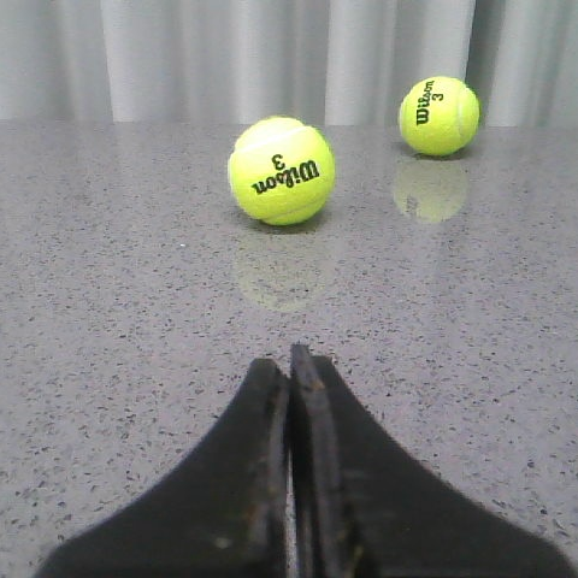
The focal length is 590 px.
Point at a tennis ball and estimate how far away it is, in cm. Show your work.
Location: (282, 159)
Endpoints: (281, 117), (281, 224)
Apparent size = 224 - 117 = 107 px
True size: about 6.6 cm
Distance from the camera = focal length * true size / apparent size = 590 * 6.6 / 107 = 36.4 cm
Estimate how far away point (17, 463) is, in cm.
20.1
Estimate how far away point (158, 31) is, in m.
0.614
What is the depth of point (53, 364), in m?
0.250
